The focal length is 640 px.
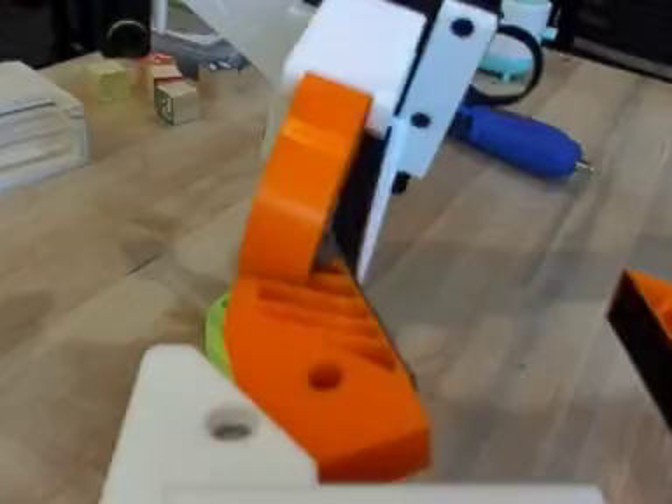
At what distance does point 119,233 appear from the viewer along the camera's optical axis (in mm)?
460

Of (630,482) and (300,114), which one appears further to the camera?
(630,482)

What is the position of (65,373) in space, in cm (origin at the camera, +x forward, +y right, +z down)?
(35.1, -15.1, 6.8)

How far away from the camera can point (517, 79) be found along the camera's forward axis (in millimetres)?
822

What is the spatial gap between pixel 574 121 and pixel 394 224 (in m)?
0.337

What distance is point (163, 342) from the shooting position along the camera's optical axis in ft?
1.242

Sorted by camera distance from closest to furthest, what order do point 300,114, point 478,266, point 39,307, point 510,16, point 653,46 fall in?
point 300,114, point 39,307, point 478,266, point 510,16, point 653,46

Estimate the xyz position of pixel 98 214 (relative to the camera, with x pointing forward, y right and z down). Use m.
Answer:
(0.476, -0.179, -0.028)

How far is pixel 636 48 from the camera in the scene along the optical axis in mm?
1702

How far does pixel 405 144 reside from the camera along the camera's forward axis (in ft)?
0.803

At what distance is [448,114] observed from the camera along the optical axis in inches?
9.14

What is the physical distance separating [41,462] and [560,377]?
301mm

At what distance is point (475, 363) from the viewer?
1.316 feet

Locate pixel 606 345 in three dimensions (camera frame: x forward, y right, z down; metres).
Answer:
(0.431, 0.181, 0.063)

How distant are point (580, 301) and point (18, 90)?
1.528 feet

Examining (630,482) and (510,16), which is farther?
(510,16)

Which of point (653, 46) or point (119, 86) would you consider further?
point (653, 46)

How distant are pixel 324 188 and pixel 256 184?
1.287ft

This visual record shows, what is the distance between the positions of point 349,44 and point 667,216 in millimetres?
499

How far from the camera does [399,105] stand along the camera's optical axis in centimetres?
23.5

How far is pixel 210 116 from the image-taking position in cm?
63.0

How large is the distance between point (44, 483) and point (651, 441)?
1.075 ft

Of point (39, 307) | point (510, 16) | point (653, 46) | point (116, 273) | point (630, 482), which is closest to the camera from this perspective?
point (630, 482)
